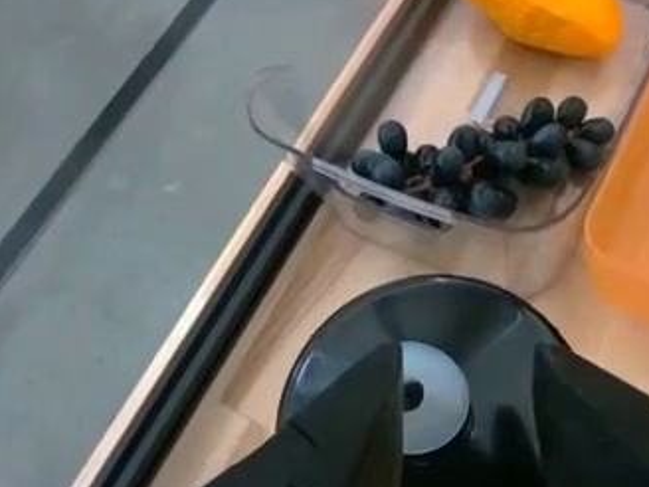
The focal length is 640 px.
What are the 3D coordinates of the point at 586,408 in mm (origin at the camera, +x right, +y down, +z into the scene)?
(33, 21, 78)

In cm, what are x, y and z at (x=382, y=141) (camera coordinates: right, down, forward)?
(3.4, -5.8, 36.4)

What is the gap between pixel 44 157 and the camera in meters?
1.767

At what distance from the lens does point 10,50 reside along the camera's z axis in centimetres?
200.8

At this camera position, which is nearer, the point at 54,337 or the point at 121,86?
the point at 54,337

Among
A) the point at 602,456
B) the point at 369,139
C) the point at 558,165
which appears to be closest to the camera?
the point at 602,456

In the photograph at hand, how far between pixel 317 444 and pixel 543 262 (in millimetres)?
287

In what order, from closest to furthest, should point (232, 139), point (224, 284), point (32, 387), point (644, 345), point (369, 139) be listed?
point (644, 345)
point (224, 284)
point (369, 139)
point (32, 387)
point (232, 139)

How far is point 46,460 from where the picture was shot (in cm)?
136.9

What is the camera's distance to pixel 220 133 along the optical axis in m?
1.613

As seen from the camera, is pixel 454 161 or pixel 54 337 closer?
pixel 454 161

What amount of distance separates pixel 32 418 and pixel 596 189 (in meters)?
1.407

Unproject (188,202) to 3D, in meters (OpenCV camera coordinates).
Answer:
(-0.307, -0.094, 1.546)

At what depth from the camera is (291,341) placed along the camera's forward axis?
1.216 feet

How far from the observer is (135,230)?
61.50 inches

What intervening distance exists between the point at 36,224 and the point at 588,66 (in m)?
1.542

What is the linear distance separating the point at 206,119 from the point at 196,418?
1.361m

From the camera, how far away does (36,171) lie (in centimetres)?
175.4

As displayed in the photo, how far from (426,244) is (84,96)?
66.10 inches

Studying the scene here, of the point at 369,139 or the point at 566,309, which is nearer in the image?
the point at 566,309

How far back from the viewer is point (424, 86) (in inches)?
16.53

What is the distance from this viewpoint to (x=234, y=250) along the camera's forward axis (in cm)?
39.3

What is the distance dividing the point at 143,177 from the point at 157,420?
1337 mm
